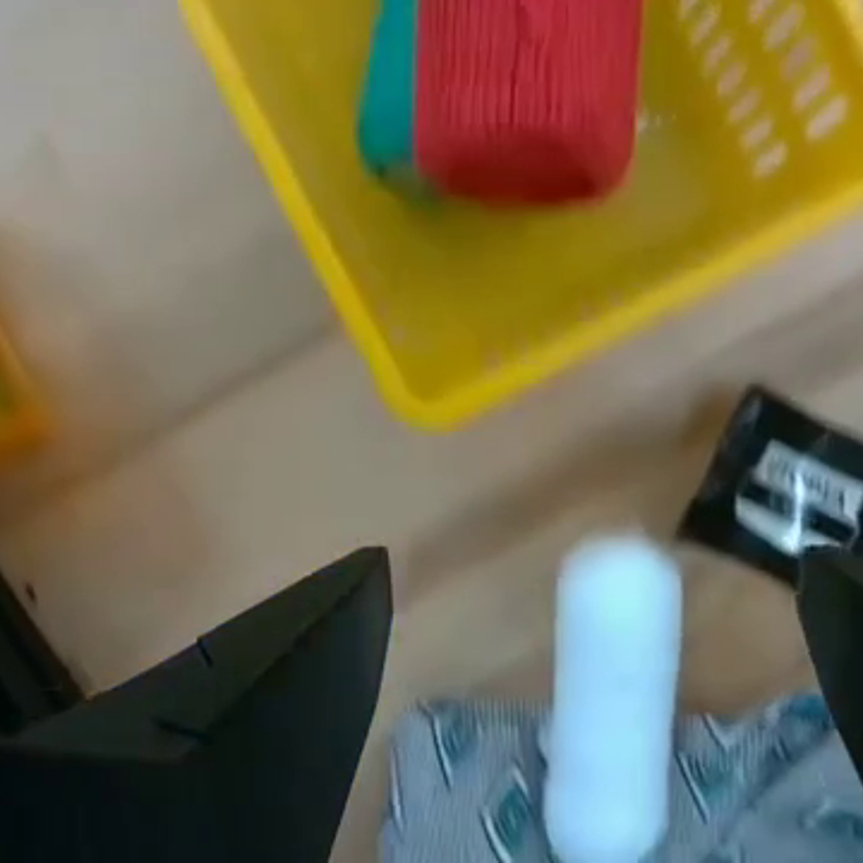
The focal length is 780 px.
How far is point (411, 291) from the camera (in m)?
0.197
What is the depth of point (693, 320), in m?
0.203
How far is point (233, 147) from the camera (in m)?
0.193
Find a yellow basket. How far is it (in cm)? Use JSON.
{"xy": [483, 296], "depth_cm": 19.8}
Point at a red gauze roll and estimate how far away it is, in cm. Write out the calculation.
Position in the image: (526, 61)
Opposite edges: (415, 101), (634, 101)
Size in the image = 634 - 415 = 219 px
True size ~ 3.7 cm
Distance = focal length * true size / size in the image = 780 * 3.7 / 219 = 13.2 cm
